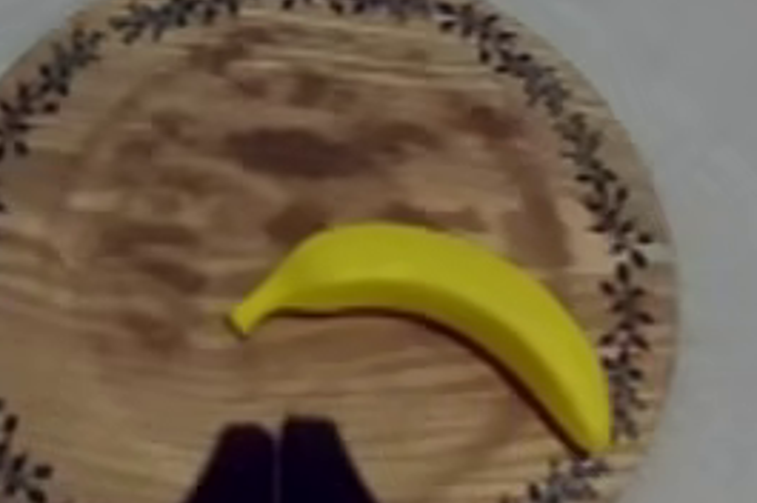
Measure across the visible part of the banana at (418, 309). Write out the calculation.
Actual span ≈ 12.6 cm
Endpoints: (281, 262), (600, 371)
Span in the image = sqrt((600 - 281)^2 + (371 - 262)^2) = 337 px
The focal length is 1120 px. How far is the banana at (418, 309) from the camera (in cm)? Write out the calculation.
Depth = focal length * actual span / span in the image = 1120 * 12.6 / 337 = 41.9 cm
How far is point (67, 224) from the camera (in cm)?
44.1
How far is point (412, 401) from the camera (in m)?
0.418
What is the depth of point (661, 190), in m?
0.474
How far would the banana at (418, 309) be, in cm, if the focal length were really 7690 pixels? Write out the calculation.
Depth = focal length * actual span / span in the image = 7690 * 12.6 / 337 = 287.5 cm
